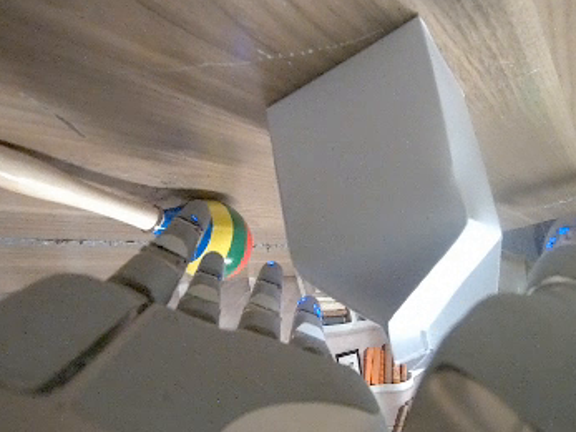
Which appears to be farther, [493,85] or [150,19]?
[493,85]

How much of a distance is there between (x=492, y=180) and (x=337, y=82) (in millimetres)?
284

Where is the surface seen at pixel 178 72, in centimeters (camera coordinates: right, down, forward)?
(-4.2, -5.1, 15.1)

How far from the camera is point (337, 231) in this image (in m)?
0.143

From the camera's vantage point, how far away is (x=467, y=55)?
0.556 ft

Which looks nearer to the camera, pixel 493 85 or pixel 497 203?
pixel 493 85

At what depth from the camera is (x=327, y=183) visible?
0.149 meters

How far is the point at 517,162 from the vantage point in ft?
1.079

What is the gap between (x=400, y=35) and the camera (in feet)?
0.464

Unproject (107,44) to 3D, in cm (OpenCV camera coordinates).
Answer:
(-6.1, -5.3, 13.3)

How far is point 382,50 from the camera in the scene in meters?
0.145

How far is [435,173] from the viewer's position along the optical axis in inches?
4.91

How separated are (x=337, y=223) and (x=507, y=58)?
116 mm

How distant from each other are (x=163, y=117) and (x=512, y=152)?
272 millimetres

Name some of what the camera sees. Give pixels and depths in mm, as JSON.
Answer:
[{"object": "carton", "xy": [392, 178], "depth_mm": 133}, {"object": "maraca", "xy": [103, 203], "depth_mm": 212}]

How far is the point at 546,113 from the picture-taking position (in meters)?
0.242

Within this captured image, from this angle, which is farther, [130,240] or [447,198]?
[130,240]

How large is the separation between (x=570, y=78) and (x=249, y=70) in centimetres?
17.9
